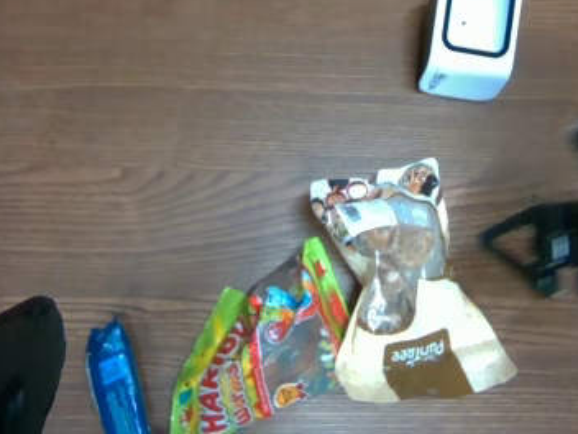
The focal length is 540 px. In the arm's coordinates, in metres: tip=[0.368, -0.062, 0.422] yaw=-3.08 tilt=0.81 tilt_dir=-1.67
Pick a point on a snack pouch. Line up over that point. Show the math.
Snack pouch: pixel (260, 365)
Going straight down, the gripper lands at: (260, 329)
Offset right in the image ≈ 0.002 m
Offset up in the image ≈ -0.028 m
Image right, in the arm's axes = (cos(yaw), sin(yaw)) = (cos(-3.08), sin(-3.08)) = (-0.998, -0.062)
Image up, in the arm's axes = (-sin(yaw), cos(yaw)) = (0.062, -0.998)
Move = offset right × image right + offset up × image up = 0.002 × (-0.998, -0.062) + (-0.028) × (0.062, -0.998) = (-0.004, 0.028) m
Goal = tip + move = (0.368, -0.062) + (-0.004, 0.028) = (0.364, -0.034) m
Distance to move = √((-0.004)² + 0.028²) = 0.028 m
Lined up before moving (within 0.02 m)? 0.028 ≥ 0.02, so no
